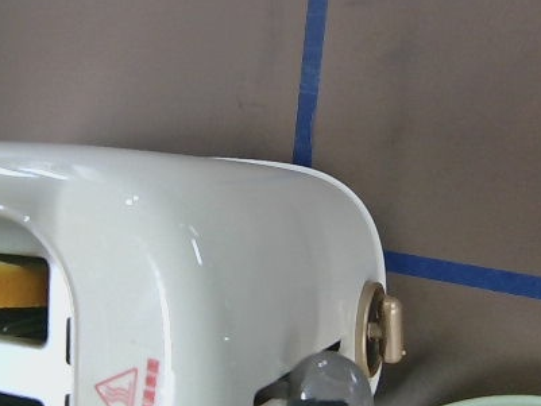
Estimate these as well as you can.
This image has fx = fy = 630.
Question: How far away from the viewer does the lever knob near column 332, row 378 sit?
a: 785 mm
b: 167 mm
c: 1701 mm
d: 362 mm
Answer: b

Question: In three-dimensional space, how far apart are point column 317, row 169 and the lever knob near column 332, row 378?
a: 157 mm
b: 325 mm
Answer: a

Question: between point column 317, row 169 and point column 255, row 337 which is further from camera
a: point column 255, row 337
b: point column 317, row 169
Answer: b

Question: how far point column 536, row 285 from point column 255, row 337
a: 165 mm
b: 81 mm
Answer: a

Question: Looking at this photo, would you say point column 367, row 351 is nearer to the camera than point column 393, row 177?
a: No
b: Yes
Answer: b

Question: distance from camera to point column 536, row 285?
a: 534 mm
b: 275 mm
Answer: b

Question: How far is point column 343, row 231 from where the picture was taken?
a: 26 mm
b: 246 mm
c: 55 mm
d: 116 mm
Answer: b

